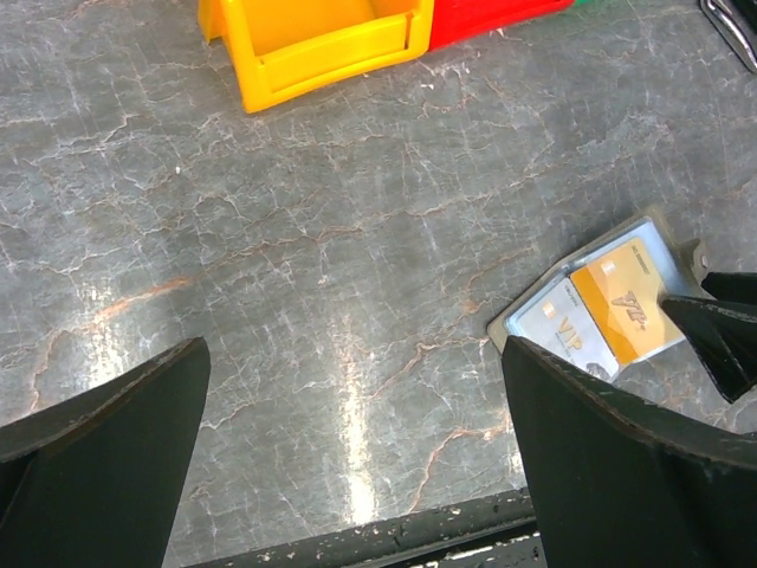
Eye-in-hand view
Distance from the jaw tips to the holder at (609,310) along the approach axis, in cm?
Close to 14.0 centimetres.
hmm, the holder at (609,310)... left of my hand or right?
The answer is right.
